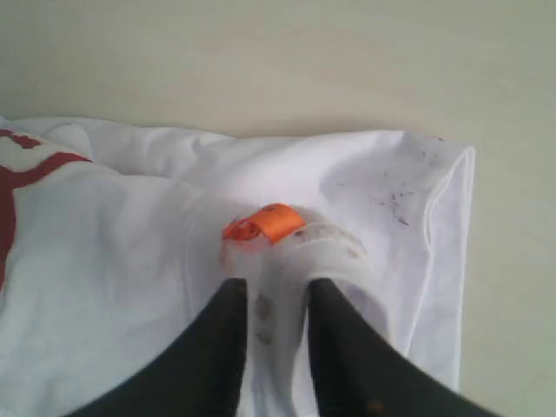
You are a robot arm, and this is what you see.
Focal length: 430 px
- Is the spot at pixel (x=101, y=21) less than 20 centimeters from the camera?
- no
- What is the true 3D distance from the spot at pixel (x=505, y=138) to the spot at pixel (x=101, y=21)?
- roughly 27.7 centimeters
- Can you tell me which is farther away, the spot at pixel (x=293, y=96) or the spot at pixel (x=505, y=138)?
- the spot at pixel (x=293, y=96)
